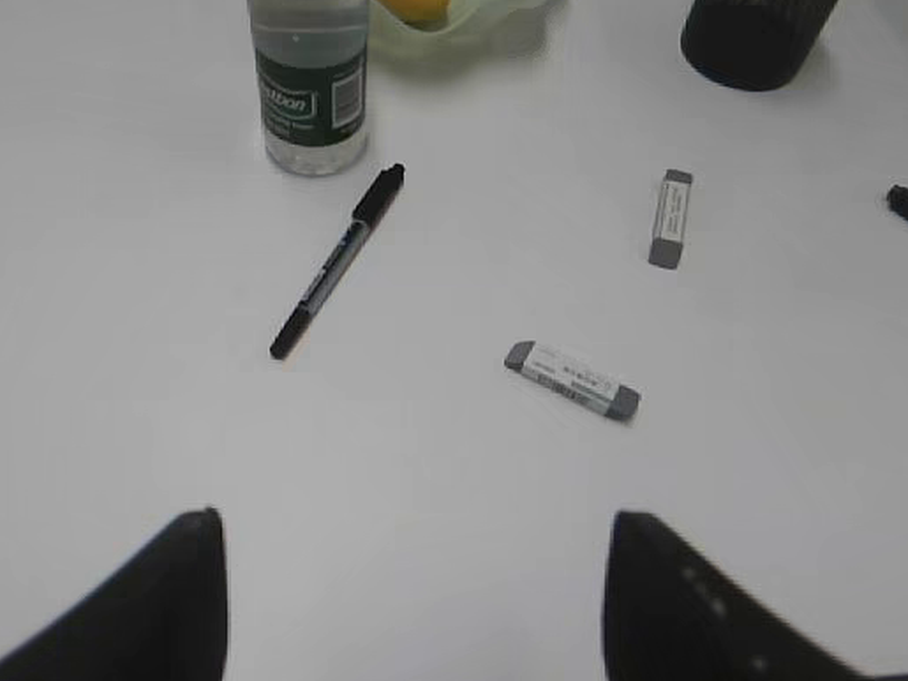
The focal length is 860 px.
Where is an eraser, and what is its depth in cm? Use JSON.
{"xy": [572, 380], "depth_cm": 41.3}
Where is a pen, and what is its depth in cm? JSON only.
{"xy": [339, 261], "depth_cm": 44.7}
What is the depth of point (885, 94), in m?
0.55
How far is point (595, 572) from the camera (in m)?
0.37
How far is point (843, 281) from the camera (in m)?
0.47
